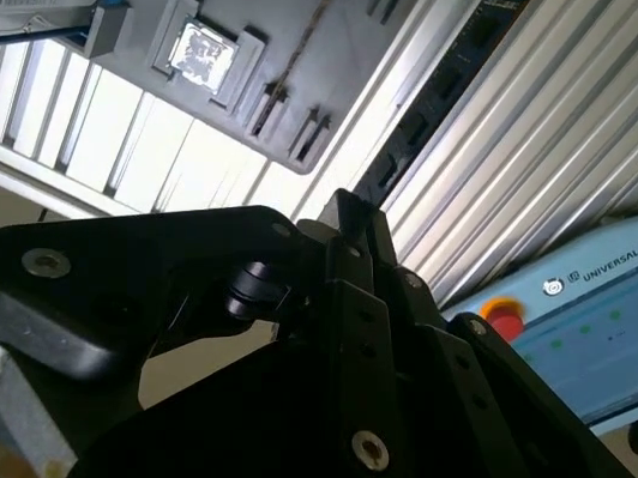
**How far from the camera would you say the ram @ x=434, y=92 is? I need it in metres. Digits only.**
0.139

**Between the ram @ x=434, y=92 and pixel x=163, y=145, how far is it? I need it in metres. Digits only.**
0.274

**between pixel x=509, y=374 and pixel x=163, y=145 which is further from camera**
pixel x=163, y=145

